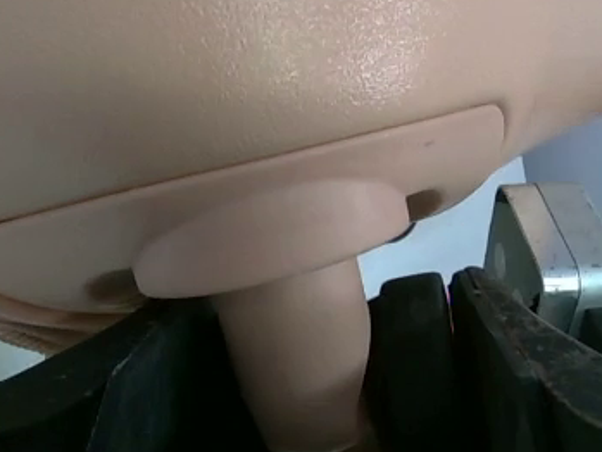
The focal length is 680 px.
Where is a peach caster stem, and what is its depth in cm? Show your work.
Pixel: (301, 361)
Edge pixels: (137, 278), (370, 327)
Apparent span = √((370 − 137)² + (327 − 278)²) = 238 px
True span ≈ 4.2 cm
Depth = focal length × true span ÷ apparent span = 680 × 4.2 ÷ 238 = 12.0 cm
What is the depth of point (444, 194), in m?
0.127
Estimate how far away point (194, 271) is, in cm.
11.0
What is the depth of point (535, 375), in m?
0.085
